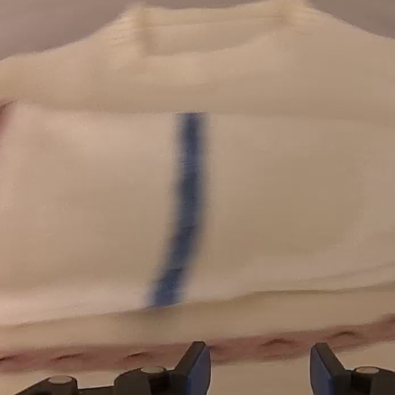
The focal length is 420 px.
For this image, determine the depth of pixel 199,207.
Its depth is about 23.9 cm.

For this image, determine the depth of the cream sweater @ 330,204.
Its depth is about 24.2 cm.

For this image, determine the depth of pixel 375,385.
Its depth is about 8.5 cm.

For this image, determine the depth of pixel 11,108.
Its depth is about 28.3 cm.

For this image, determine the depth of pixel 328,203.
Its depth is about 24.2 cm.

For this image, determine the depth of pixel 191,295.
Its depth is about 20.6 cm.

